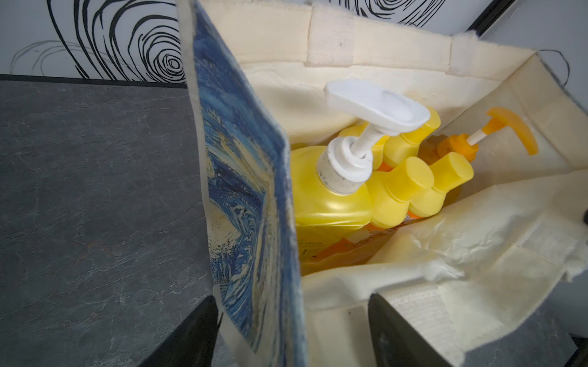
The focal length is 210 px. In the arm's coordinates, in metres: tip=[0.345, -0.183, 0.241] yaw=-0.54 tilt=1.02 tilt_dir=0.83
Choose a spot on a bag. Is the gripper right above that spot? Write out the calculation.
Bag: at (295, 46)
Where the gripper would land: (240, 308)
Gap right in the picture ≈ -0.005 m, ignoring height (the point only appears right of the landing spot because of the viewpoint)
Gap up in the picture ≈ 0.154 m
Picture right, in the arm's axes = (cos(yaw), sin(yaw)) = (cos(-0.54), sin(-0.54)) = (0.858, -0.514)
Picture up, in the arm's axes = (-sin(yaw), cos(yaw)) = (0.514, 0.858)
Move = gap right · picture right + gap up · picture up = -0.005 · (0.858, -0.514) + 0.154 · (0.514, 0.858) = (0.075, 0.135) m
Goal = tip + move = (0.345, -0.183) + (0.075, 0.135) = (0.420, -0.048) m
Length of the move = √(0.075² + 0.135²) = 0.154 m
Lined up (within 0.02 m)? 0.154 ≥ 0.02, so no
